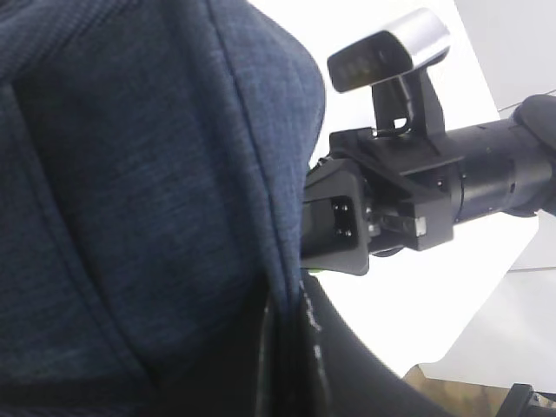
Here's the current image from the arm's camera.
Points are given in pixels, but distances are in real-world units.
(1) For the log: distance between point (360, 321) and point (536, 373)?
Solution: 109.7 cm
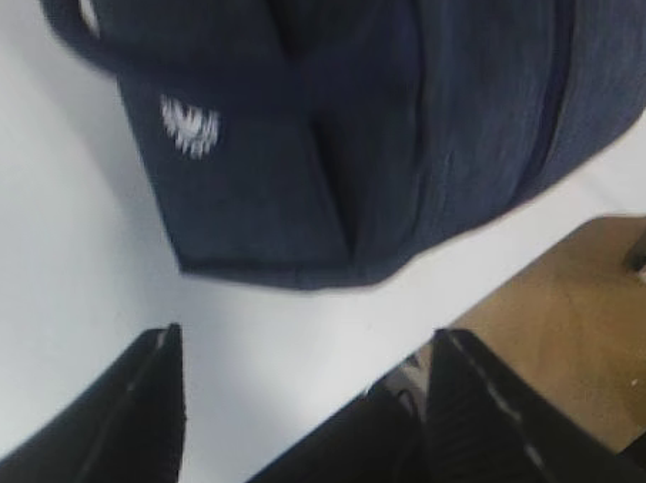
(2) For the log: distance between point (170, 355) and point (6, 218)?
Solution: 24.7 cm
